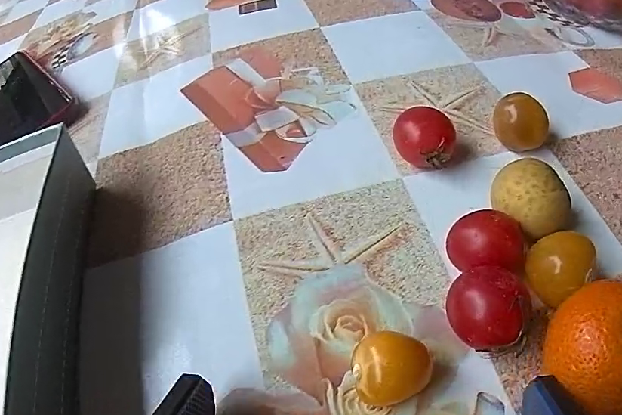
In which direction, leftward or rightward from the camera, would a sideways sweep of the red tomato at <423, 136> bring it into contact with the phone?
A: rightward
B: leftward
Answer: B
If pixel size alone were used to judge real size, would that method underestimate or overestimate the small yellow tomato at <389, 368> relative to the phone?
A: overestimate
B: underestimate
Answer: A
If the red tomato at <423, 136> were nudged slightly rightward in the image, would it get farther sideways from the phone?
A: no
B: yes
Answer: B
To stack the small yellow tomato at <389, 368> on top of the tan fruit at <531, 198>, which way across the picture must the small yellow tomato at <389, 368> be moved, left or right?
A: right
B: left
Answer: A
Packing a shelf left to right in the order shown in the photo, does the tan fruit at <531, 198> go in before or after the small yellow tomato at <389, 368>?
A: before
B: after
Answer: B
